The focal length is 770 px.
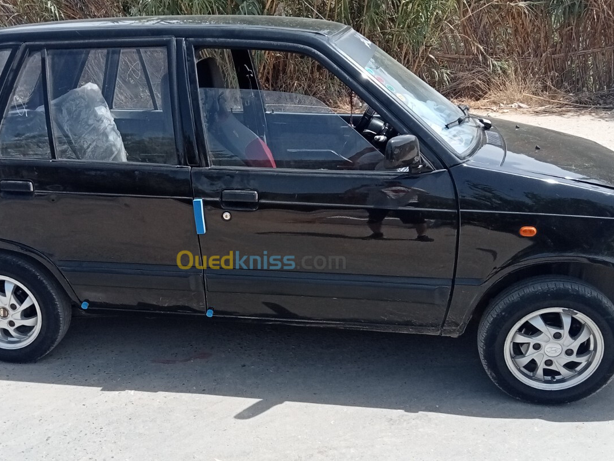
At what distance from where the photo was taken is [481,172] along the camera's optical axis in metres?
3.71

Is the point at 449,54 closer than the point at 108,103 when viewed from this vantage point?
No

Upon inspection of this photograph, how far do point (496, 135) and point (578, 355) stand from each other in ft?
4.31

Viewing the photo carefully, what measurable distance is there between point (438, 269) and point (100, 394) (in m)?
1.84

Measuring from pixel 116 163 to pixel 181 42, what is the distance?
27.4 inches

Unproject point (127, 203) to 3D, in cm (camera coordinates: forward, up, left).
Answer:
(391, 14, 92)

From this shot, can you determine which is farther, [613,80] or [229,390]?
[613,80]

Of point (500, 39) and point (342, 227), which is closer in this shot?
point (342, 227)

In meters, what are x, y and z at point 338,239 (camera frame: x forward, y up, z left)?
(3.81, -0.04, -0.16)

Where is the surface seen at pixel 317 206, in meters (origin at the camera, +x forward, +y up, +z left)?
(3.76, 0.12, -0.05)

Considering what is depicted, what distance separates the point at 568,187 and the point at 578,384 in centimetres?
97

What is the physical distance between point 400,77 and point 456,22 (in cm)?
738

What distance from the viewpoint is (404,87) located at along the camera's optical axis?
13.6 ft

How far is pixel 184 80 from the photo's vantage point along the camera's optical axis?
12.8ft

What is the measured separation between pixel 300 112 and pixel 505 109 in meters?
7.24

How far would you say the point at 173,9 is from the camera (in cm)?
999

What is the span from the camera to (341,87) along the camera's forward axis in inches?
166

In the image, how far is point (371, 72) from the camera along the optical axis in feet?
13.0

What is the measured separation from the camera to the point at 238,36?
3.92 metres

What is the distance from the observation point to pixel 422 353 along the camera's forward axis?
4.42m

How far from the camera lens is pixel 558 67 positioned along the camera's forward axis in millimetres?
11552
